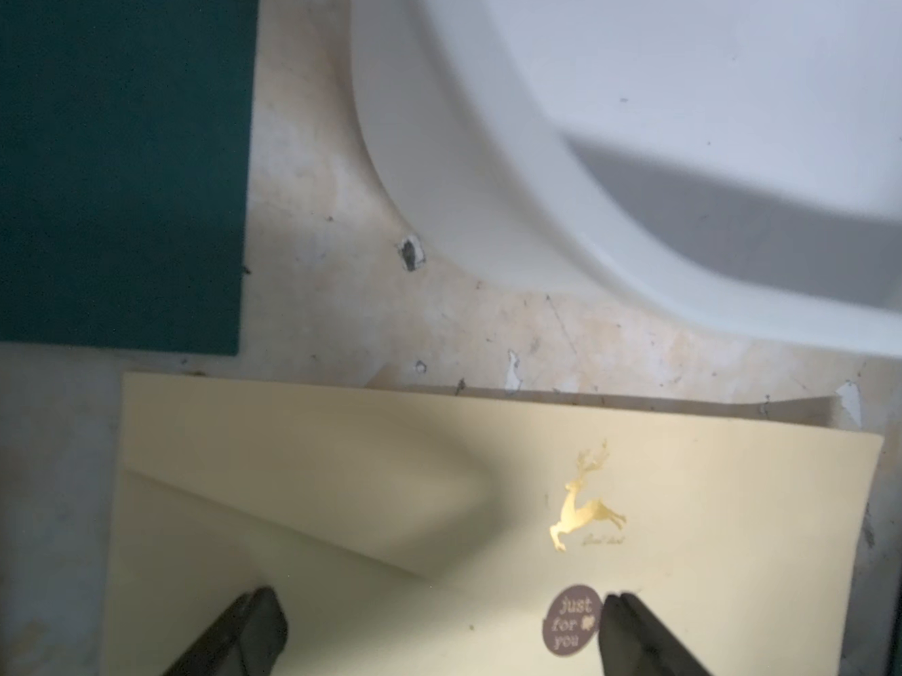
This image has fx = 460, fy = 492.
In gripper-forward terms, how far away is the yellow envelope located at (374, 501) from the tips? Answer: Something like 1.4cm.
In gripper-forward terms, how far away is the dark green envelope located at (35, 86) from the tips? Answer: Something like 2.4cm.
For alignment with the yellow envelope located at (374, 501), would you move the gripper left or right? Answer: Left, as far as I can tell.
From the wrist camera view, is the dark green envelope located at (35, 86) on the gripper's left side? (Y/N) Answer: Y
